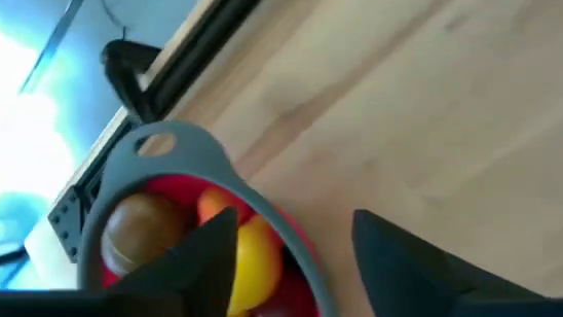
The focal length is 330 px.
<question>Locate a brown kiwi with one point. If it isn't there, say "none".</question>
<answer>(140, 231)</answer>
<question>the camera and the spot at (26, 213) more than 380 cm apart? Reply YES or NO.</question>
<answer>NO.</answer>
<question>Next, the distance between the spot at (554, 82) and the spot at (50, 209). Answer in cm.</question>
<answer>44.7 cm.</answer>
